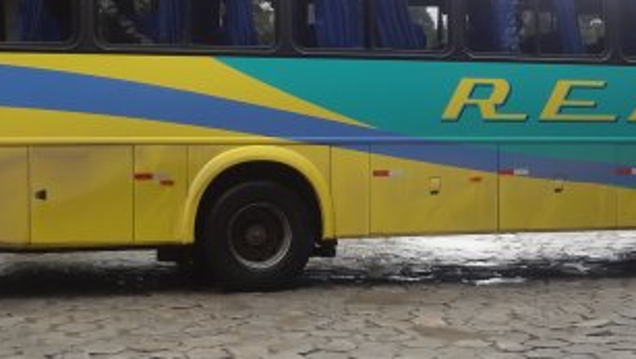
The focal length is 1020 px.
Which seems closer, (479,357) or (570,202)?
(479,357)

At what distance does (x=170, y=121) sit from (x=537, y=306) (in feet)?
10.1

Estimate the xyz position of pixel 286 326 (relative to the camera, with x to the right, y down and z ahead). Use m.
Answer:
(-0.20, 0.96, 6.74)

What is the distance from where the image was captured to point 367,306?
7464 mm

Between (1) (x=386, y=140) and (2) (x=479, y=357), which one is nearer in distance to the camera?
(2) (x=479, y=357)

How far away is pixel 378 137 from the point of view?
8175mm

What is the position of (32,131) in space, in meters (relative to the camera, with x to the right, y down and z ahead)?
(-2.09, -0.35, 7.63)

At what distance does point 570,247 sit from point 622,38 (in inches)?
116

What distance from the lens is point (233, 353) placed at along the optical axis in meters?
5.97

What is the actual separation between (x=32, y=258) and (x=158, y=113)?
10.4 feet

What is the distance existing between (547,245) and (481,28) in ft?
11.6

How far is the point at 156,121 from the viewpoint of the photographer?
7805 mm

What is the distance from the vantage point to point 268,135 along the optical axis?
26.2 feet

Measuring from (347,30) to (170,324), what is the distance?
2.77 m

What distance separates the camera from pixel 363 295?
791cm

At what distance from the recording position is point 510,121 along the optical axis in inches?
333

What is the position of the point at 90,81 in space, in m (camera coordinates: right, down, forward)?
(-1.69, -0.73, 7.70)

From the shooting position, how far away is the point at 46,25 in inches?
303

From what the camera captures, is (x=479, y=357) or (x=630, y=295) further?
(x=630, y=295)

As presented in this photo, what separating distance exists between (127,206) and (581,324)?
347 centimetres

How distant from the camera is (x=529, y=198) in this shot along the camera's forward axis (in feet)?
28.0
